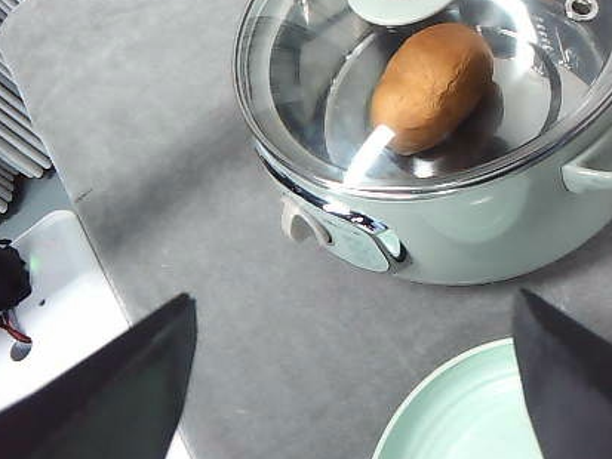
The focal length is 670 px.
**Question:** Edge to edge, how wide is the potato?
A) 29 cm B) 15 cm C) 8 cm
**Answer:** C) 8 cm

